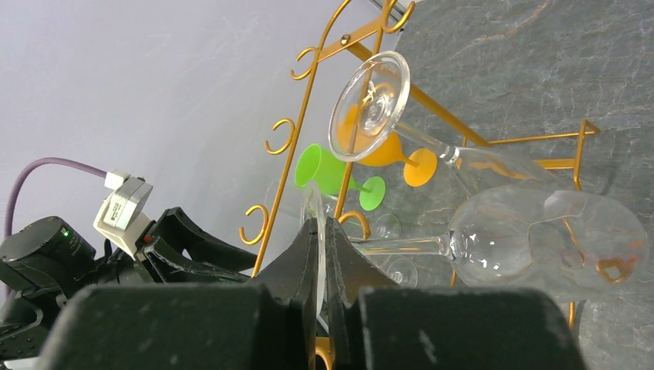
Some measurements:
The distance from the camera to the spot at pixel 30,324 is 0.346m.
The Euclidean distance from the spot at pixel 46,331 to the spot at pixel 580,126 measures 0.660m.
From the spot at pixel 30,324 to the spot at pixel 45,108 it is 0.424m.
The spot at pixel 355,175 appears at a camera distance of 0.763m.
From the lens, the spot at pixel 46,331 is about 0.350m away.
